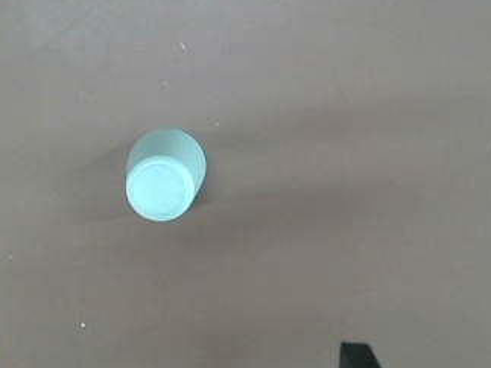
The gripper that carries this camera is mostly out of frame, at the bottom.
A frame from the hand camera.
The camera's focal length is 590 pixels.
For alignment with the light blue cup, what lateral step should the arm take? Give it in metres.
It comes to 0.021 metres left.

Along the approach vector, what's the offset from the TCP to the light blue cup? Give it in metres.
Approx. 0.322 metres.

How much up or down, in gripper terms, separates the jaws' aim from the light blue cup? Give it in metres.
You need 0.007 metres up.

